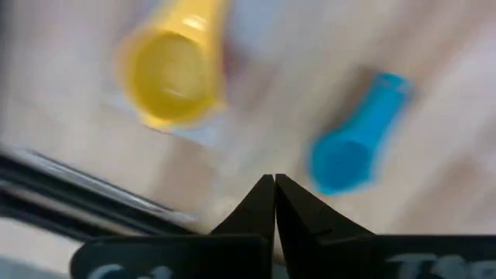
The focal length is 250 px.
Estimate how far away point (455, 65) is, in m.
0.250
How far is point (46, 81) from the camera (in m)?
0.262
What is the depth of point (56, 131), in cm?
28.6
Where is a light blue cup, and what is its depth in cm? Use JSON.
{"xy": [343, 154], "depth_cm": 27.0}
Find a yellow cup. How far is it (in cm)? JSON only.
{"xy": [171, 74], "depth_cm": 21.9}
